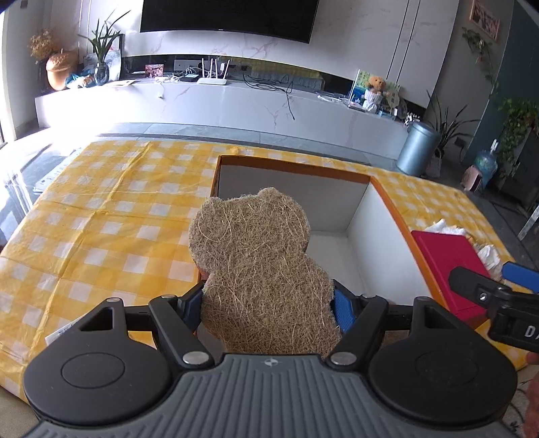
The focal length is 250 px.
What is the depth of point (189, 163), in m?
0.465
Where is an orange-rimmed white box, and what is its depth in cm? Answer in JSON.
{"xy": [391, 209], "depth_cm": 27.2}
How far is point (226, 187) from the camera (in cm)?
31.2
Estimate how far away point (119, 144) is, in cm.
49.1
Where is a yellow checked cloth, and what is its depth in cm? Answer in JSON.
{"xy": [101, 209], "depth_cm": 33.4}
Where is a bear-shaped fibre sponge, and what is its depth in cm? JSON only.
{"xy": [259, 270], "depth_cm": 12.3}
